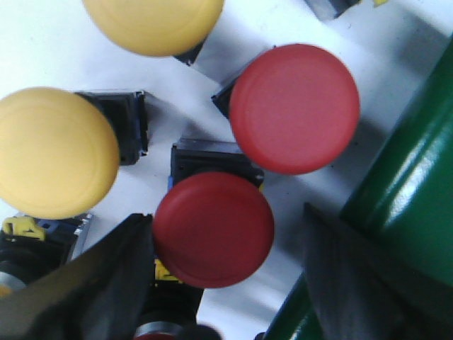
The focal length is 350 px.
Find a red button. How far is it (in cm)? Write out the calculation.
Pixel: (294, 103)
Edges: (248, 156), (341, 63)
Apparent span = sqrt((341 - 248)^2 + (156 - 63)^2) = 132 px
Physical span ≈ 3.7 cm
Depth = focal length * physical span / apparent span = 350 * 3.7 / 132 = 9.8 cm
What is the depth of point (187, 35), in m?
0.093
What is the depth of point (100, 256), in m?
0.086
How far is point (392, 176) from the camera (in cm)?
11.7
